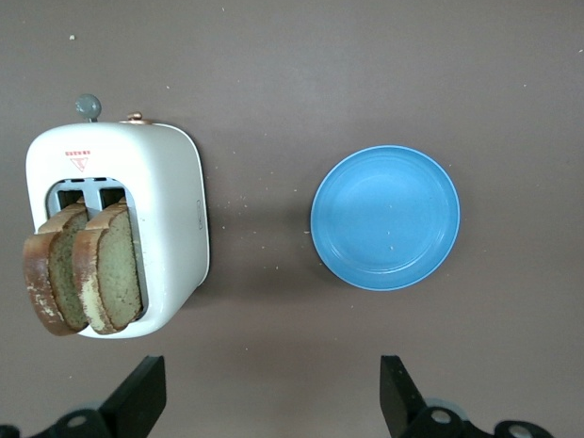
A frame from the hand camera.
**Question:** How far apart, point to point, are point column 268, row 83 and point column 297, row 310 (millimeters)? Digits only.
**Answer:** 319

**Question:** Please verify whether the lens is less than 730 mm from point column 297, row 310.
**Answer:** yes

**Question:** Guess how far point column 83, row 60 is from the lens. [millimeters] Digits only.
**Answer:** 474

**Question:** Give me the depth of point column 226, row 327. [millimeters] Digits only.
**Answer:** 548

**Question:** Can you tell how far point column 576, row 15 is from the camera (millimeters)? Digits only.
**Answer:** 444

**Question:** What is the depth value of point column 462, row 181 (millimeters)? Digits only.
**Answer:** 491

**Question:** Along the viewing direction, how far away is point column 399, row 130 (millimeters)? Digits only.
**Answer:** 480

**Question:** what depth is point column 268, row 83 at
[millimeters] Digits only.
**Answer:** 473

